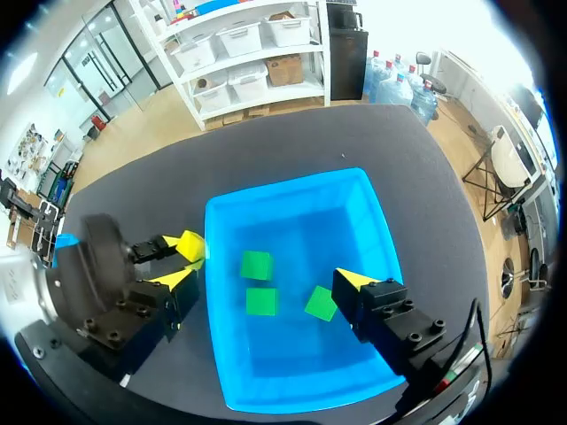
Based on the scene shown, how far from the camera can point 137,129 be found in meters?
1.941

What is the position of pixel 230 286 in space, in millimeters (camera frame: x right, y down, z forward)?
(-46, 88, 191)

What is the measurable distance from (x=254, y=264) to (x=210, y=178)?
0.175 m

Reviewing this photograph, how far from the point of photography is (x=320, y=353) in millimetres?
159

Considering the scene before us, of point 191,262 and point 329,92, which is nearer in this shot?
point 191,262

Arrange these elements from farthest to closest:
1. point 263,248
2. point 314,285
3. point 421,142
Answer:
point 421,142 > point 263,248 > point 314,285

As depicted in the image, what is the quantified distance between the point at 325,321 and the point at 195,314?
167 millimetres

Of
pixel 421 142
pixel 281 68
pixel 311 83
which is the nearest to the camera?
pixel 421 142

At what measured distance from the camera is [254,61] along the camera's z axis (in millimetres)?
1213

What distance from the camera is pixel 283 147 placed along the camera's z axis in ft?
0.976

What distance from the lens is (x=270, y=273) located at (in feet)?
0.651

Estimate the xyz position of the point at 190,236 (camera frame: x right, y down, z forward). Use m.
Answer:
(-0.104, 0.038, 0.219)

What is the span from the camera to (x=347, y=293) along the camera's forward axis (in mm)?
86

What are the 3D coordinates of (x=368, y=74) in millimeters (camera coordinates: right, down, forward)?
(784, -1086, 1103)

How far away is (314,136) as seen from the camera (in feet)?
0.969

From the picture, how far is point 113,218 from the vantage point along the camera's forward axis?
12.45 inches

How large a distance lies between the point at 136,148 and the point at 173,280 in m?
2.386

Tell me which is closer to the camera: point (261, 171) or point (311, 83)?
point (261, 171)

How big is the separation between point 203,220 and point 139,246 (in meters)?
0.105

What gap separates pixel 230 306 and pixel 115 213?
1.186 ft

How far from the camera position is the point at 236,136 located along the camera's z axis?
33.1 centimetres

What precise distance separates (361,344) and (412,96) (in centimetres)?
140.8

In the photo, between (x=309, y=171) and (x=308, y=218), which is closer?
(x=308, y=218)
